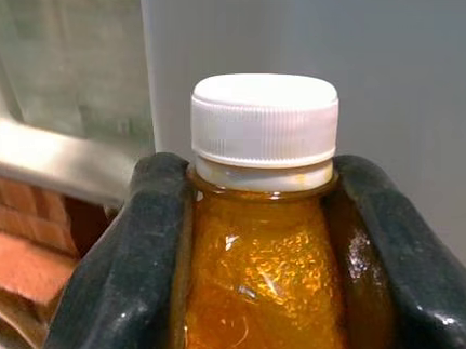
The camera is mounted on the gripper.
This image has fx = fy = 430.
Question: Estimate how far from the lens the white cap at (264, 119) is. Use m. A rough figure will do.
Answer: 0.07

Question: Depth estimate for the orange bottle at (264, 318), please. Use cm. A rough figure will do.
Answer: 7

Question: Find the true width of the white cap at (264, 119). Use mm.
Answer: 26

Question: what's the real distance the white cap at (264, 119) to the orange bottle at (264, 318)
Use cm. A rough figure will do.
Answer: 3

